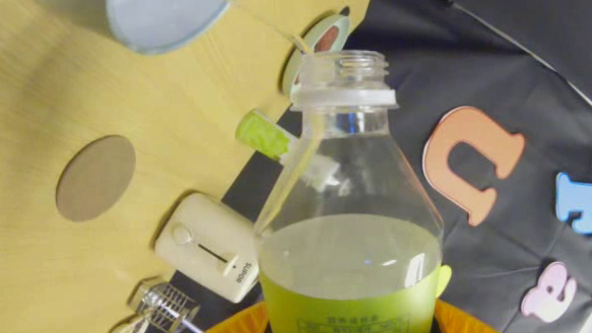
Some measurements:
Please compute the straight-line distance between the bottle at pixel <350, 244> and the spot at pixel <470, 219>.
86.2 cm
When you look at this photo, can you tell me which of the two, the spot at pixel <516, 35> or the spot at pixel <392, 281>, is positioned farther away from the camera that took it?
the spot at pixel <516, 35>
